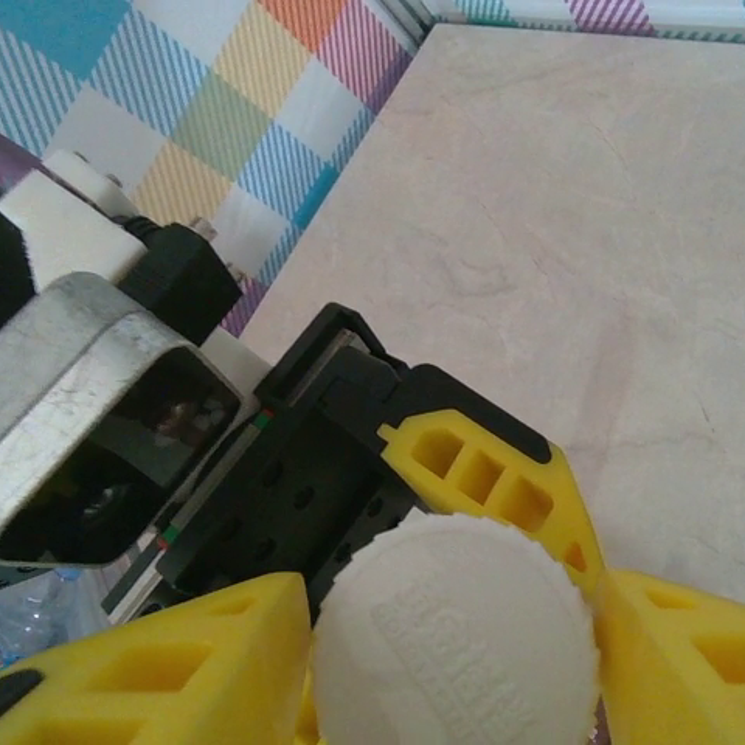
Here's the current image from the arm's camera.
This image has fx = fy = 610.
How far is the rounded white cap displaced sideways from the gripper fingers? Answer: Right 0.1 centimetres
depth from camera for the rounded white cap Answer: Roughly 8.4 centimetres
